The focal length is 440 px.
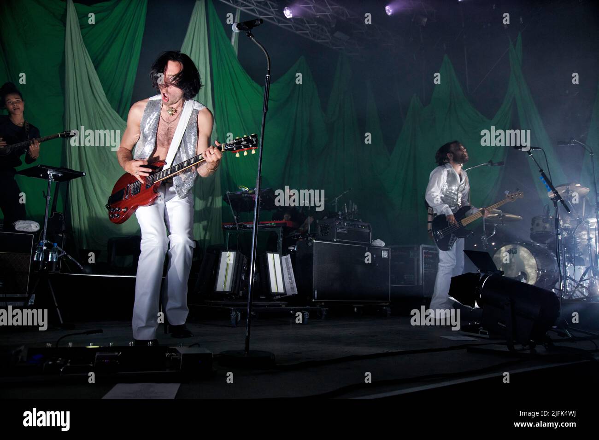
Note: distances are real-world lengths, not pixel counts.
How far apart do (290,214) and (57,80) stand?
324 cm

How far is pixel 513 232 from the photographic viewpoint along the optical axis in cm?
677

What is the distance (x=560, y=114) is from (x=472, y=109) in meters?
1.34

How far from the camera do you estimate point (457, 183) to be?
4.49 metres

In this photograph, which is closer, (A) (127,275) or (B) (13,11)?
(A) (127,275)

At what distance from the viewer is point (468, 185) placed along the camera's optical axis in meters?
4.61

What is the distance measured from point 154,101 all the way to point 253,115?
377cm

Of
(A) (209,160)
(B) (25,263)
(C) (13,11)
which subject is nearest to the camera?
(A) (209,160)

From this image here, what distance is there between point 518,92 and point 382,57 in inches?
88.0

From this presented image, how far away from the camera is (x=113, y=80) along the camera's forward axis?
551 centimetres

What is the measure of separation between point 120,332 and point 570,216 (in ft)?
18.9

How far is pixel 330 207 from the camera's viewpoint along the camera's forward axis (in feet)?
22.1

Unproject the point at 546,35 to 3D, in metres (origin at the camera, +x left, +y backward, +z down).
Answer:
(-3.90, -6.95, -2.91)

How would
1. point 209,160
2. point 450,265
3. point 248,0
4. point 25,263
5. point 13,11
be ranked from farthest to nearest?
point 248,0 → point 13,11 → point 450,265 → point 25,263 → point 209,160

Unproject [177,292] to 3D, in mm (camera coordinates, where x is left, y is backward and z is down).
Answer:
(704, -2535, 420)

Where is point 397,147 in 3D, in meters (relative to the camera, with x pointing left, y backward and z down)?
(-1.59, -7.14, -1.18)

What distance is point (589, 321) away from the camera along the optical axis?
149 inches

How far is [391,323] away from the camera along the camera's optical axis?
4.28 m

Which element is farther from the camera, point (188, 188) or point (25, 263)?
point (25, 263)

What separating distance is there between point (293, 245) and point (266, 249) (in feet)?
2.83

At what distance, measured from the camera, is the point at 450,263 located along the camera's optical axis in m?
4.23

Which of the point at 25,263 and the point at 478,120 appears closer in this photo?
the point at 25,263

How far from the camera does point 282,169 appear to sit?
649 centimetres
